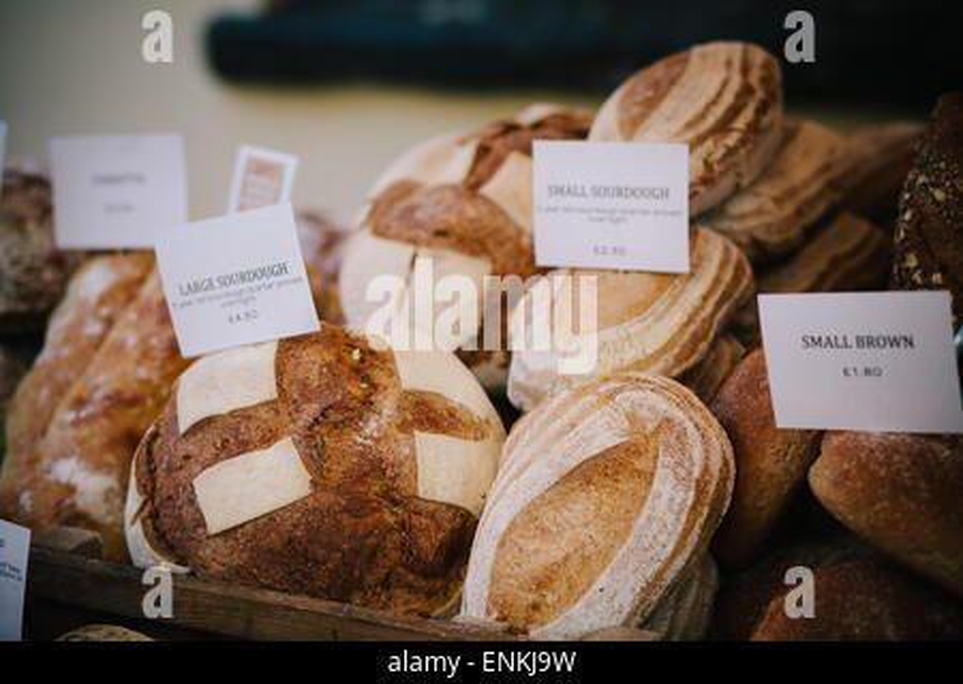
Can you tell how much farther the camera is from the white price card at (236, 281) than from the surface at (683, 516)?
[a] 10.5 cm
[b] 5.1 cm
a
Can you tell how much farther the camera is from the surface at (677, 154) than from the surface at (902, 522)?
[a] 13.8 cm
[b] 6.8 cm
a
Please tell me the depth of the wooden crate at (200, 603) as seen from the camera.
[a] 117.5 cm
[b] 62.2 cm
b
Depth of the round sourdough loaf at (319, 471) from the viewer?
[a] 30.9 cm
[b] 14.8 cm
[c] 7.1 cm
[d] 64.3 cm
d
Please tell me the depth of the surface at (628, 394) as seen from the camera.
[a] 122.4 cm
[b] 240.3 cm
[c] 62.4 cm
c
